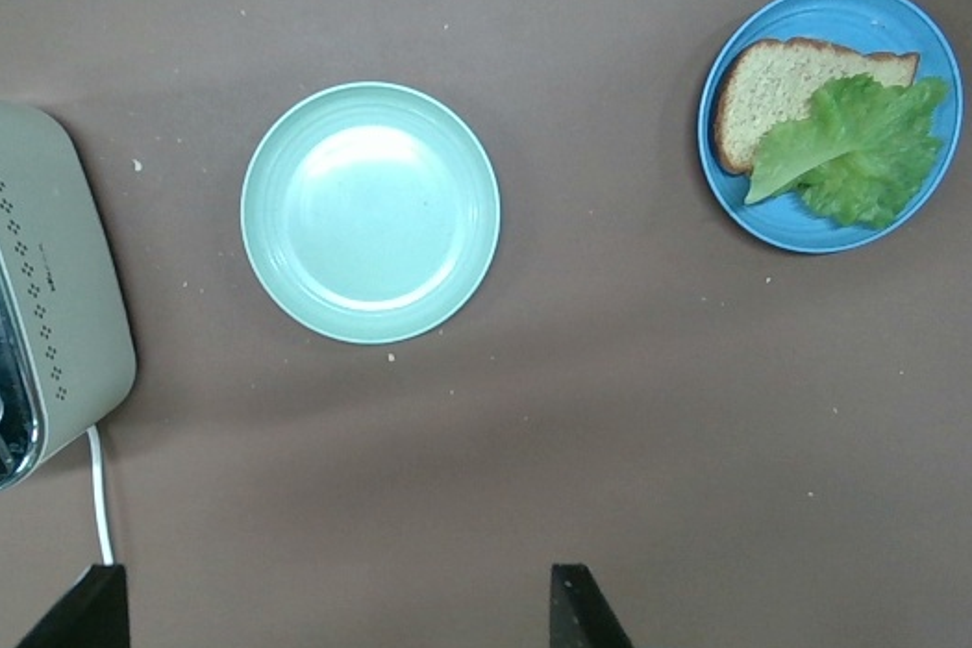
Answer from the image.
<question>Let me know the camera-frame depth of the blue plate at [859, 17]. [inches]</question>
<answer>About 21.3 in.</answer>
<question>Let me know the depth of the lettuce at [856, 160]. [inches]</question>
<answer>About 20.5 in.</answer>
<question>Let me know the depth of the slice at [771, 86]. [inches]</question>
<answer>About 21.2 in.</answer>
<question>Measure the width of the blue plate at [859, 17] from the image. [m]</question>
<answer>About 0.201 m.</answer>
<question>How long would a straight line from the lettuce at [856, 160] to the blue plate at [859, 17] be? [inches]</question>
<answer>About 4.6 in.</answer>
